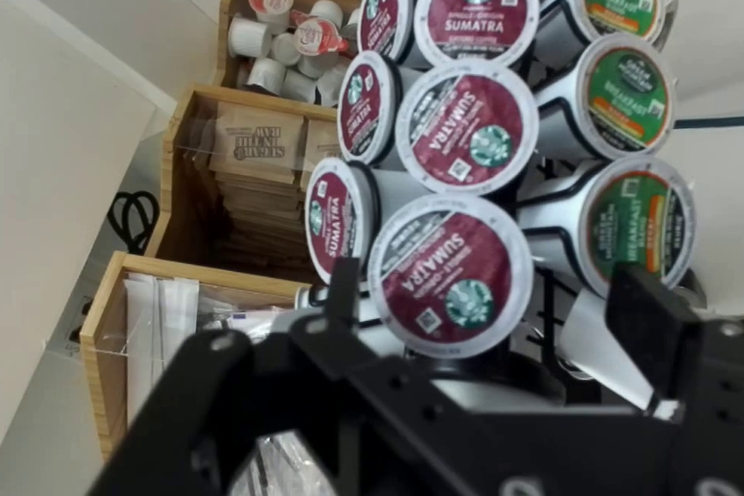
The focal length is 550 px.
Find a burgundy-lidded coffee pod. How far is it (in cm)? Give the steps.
Pixel: (449, 278)
Edge pixels: (450, 194), (450, 359)
Size in the image = 359 - 194 = 165 px
True size: about 5.2 cm
Distance from the camera = focal length * true size / size in the image = 550 * 5.2 / 165 = 17.3 cm
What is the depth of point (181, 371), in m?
0.102
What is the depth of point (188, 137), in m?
0.387
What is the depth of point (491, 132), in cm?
19.3
